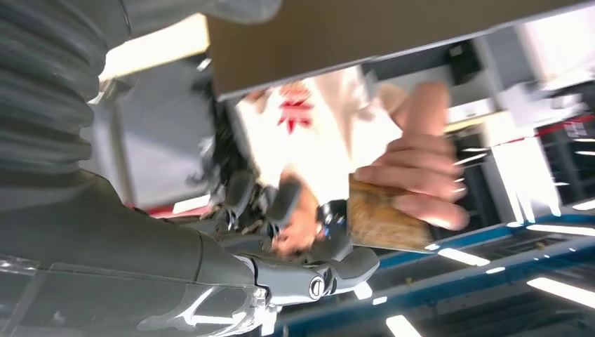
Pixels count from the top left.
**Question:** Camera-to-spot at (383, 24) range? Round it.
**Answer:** 0.24 m.

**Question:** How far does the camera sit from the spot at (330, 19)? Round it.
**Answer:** 0.25 m.

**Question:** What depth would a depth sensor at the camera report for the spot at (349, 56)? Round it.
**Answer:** 0.23 m.

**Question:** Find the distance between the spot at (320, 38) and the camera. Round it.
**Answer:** 0.25 m.

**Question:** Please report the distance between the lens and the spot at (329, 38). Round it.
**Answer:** 0.25 m.

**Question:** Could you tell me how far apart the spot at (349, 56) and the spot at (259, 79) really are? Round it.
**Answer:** 0.07 m.

